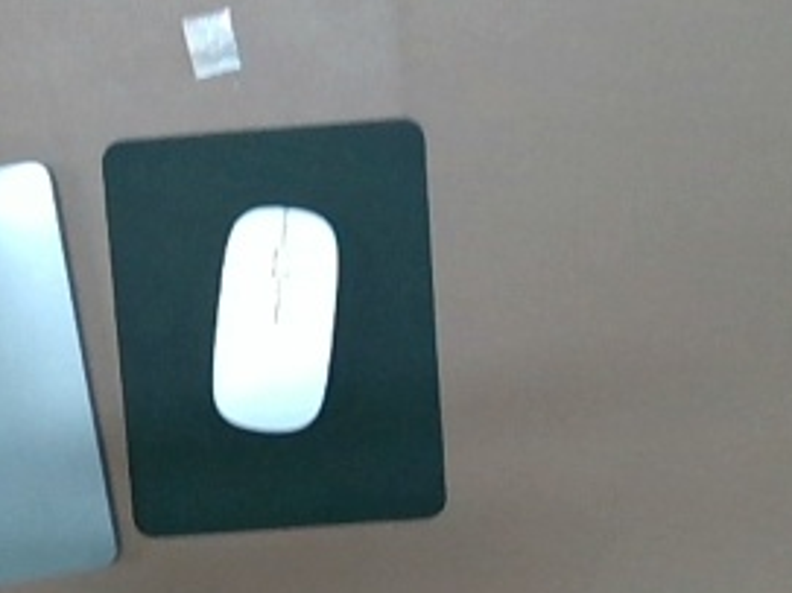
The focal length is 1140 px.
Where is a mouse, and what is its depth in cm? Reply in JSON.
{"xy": [279, 316], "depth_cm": 57.6}
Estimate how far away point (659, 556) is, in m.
0.591
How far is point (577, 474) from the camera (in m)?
0.587
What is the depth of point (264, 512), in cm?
59.1
